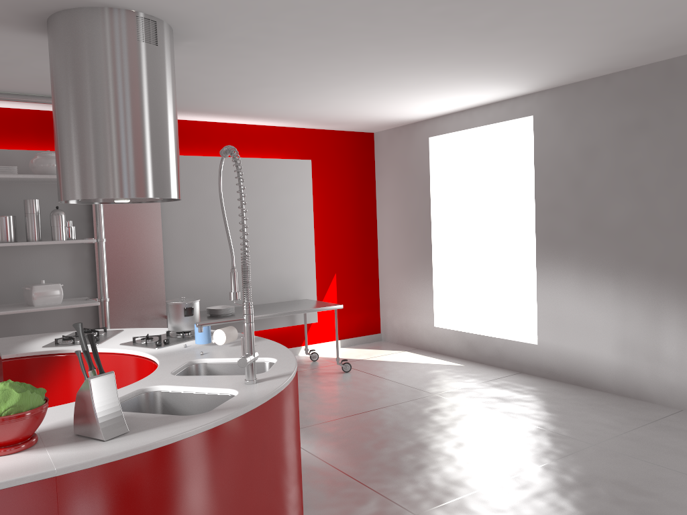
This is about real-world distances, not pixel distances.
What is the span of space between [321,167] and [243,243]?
4.82 meters

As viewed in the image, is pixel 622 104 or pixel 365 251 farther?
pixel 365 251

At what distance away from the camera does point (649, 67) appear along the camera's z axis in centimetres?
448

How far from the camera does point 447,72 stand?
451 centimetres

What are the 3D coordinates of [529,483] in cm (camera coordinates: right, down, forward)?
(103, 126, 331)

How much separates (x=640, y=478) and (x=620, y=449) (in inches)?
16.8

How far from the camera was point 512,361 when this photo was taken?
5766 millimetres

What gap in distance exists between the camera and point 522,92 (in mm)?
5327

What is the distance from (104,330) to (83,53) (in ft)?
5.15

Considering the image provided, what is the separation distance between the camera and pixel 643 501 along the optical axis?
3046 millimetres

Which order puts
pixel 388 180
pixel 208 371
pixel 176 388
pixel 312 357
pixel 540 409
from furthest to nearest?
pixel 388 180
pixel 312 357
pixel 540 409
pixel 208 371
pixel 176 388

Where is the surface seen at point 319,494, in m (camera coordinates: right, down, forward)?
(-0.13, 1.30, 3.27)

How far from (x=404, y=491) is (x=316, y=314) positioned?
11.4ft

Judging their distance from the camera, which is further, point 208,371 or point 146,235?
point 146,235

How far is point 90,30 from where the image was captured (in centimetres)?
296

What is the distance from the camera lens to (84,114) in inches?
118

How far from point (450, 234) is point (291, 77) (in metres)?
3.00

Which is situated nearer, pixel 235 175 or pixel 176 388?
pixel 176 388

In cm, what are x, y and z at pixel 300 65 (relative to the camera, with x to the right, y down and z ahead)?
(-30, -135, 417)

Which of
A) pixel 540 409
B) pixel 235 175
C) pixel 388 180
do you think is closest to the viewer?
pixel 540 409

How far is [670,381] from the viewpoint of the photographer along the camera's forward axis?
4.50m

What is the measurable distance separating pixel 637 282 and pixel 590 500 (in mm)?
2167

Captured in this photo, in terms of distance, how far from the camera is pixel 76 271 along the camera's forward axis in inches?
206
